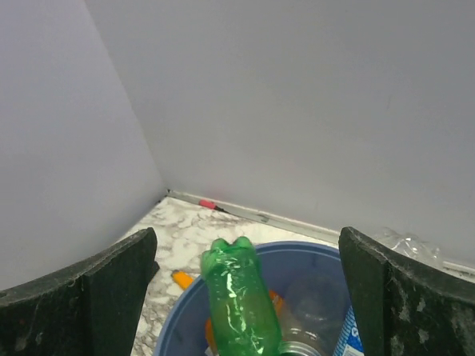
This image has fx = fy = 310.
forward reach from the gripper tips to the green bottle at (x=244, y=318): 13 mm
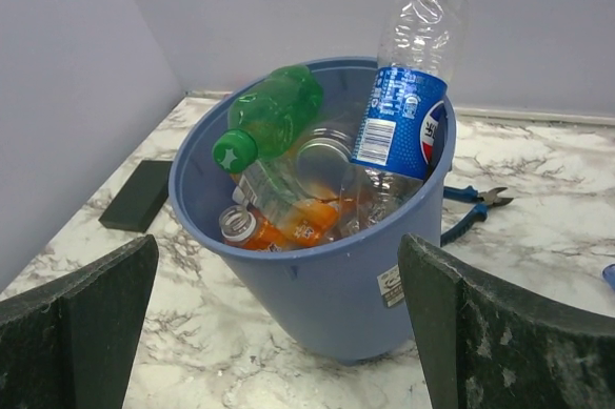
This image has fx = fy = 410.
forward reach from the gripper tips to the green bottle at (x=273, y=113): 188 mm
